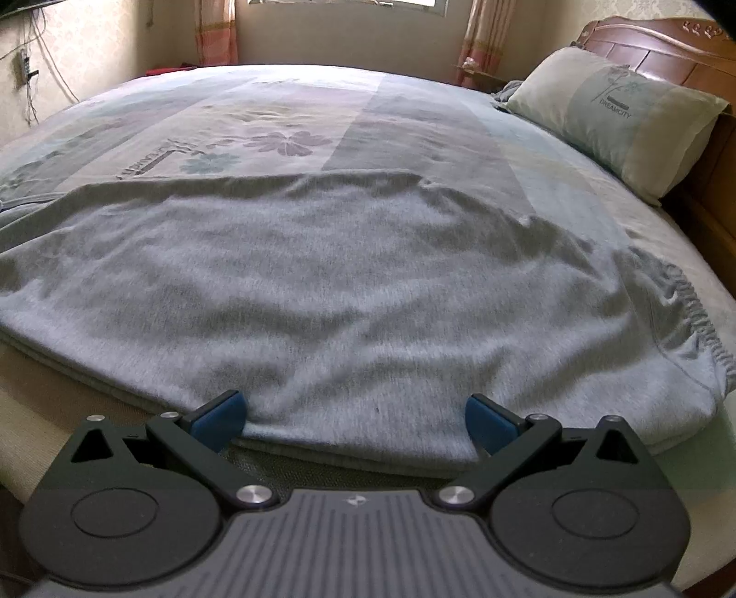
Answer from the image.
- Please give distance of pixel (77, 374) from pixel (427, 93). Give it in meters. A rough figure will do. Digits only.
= 1.02
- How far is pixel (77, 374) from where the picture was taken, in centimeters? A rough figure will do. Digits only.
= 14
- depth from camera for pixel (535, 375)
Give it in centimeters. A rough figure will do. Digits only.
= 17
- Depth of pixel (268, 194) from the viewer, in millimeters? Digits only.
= 275
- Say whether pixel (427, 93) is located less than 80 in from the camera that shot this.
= Yes.
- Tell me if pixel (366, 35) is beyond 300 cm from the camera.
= No.
